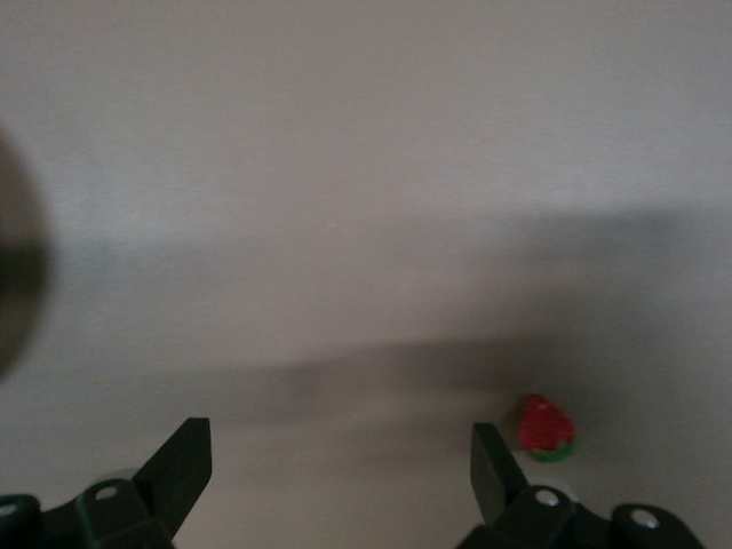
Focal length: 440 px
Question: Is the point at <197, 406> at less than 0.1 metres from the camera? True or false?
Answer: False.

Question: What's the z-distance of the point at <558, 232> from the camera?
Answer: Approx. 0.255 metres.

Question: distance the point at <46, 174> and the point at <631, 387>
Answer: Approx. 0.356 metres.

